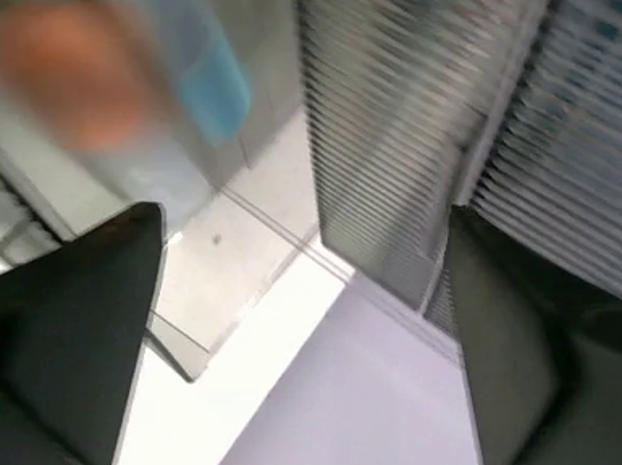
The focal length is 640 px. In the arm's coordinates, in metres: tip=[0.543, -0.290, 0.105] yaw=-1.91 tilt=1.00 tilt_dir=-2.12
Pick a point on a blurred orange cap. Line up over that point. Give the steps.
Blurred orange cap: pixel (63, 68)
Where the gripper would land: (84, 81)
Gap right in the image ≈ -0.002 m
Gap up in the image ≈ 0.007 m
Image right, in the arm's axes = (cos(yaw), sin(yaw)) = (cos(-1.91), sin(-1.91)) = (-0.333, -0.943)
Image up, in the arm's axes = (-sin(yaw), cos(yaw)) = (0.943, -0.333)
Move = gap right × image right + gap up × image up = -0.002 × (-0.333, -0.943) + 0.007 × (0.943, -0.333) = (0.007, 0.000) m
Target = tip + move = (0.543, -0.290) + (0.007, 0.000) = (0.550, -0.290) m
Distance to move = √(0.007² + 0.000²) = 0.007 m
Lined up already (within 0.02 m)? 0.007 < 0.02, so yes
